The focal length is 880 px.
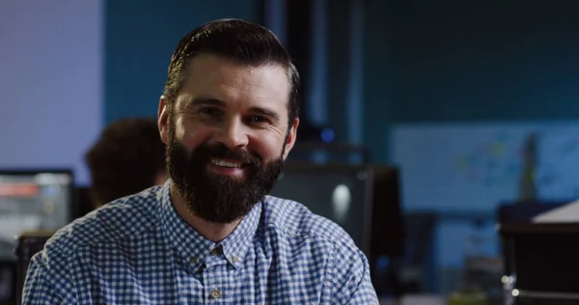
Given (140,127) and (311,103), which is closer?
(140,127)

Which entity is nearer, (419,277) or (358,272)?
(358,272)

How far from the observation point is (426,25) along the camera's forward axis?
8.21 meters

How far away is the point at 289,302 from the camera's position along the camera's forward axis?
1.35 metres

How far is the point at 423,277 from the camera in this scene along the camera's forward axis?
23.8 feet

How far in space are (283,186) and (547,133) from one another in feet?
18.8

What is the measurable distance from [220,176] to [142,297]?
21 centimetres

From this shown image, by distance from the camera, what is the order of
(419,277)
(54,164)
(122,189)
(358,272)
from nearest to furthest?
(358,272) → (122,189) → (54,164) → (419,277)

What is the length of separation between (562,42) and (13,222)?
5.90 m

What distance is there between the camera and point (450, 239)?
25.8 feet

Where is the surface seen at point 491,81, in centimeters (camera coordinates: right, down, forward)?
(184, -64, 799)

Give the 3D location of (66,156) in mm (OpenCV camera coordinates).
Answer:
(-915, 18, 3605)

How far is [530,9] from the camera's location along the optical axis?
308 inches

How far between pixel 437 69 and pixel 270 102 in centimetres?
704

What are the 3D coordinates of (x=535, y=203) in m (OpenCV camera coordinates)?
(0.92, 0.19, 3.30)

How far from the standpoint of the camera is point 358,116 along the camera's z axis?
7.62 metres

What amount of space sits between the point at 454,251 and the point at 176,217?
6.74 meters

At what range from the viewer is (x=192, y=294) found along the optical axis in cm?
130

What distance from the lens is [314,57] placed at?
7344mm

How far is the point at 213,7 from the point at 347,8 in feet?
10.9

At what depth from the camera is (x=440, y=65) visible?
8.16 metres

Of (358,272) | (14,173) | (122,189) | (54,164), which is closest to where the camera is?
(358,272)

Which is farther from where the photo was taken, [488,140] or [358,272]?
[488,140]
